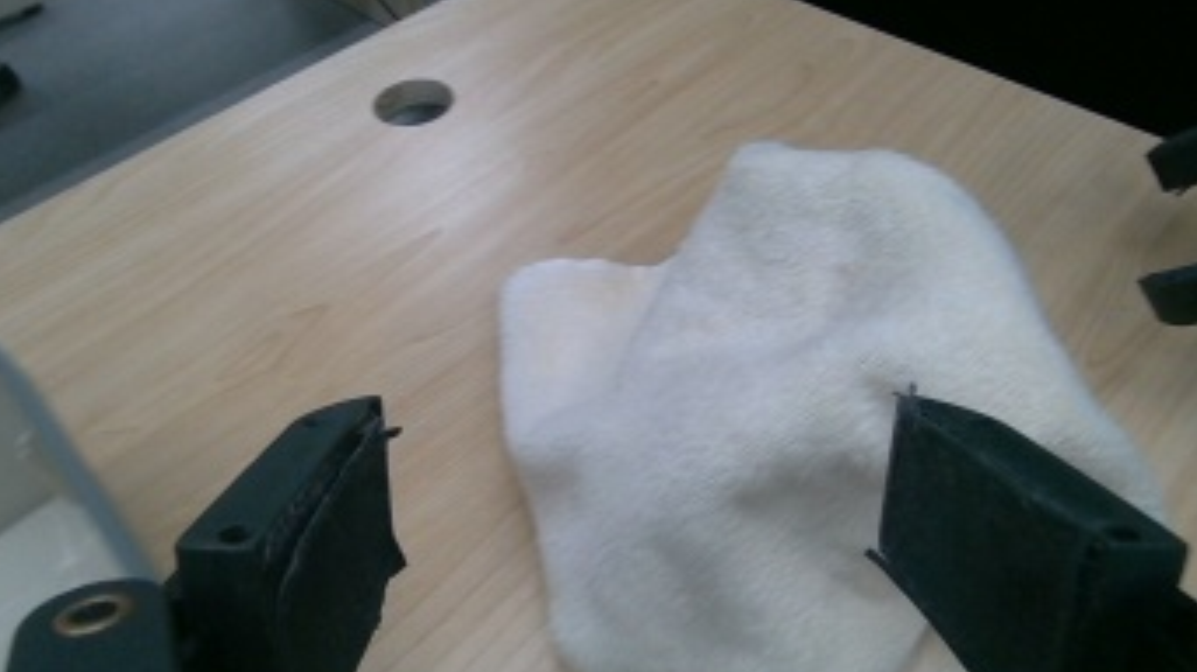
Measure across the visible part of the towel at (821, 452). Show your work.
True size: about 15.0 cm
Edge pixels: (550, 601), (1047, 329)
Size in pixels = sqrt((1047 - 550)^2 + (601 - 329)^2) = 567 px
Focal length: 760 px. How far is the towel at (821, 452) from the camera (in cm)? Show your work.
Distance = focal length * true size / size in pixels = 760 * 15.0 / 567 = 20.1 cm
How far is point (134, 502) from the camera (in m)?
0.306
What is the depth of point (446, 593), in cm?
27.7
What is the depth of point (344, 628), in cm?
8.3
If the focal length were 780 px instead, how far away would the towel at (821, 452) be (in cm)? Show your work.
Distance = focal length * true size / size in pixels = 780 * 15.0 / 567 = 20.6 cm
